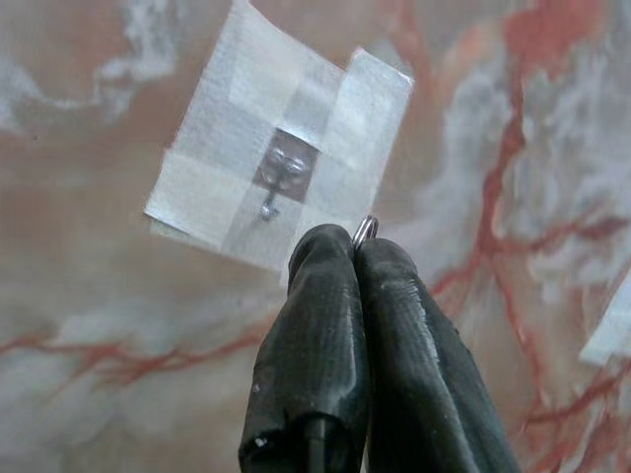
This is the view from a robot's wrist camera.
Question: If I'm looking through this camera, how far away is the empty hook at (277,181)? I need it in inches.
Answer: 7 inches.

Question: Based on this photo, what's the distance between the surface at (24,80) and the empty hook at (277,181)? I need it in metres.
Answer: 0.10 metres

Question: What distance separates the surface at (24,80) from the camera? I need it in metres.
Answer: Roughly 0.14 metres.

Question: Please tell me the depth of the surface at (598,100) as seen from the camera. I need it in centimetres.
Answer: About 23 centimetres from the camera.

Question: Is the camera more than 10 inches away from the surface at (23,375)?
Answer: no

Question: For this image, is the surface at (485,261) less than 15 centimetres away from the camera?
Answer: no

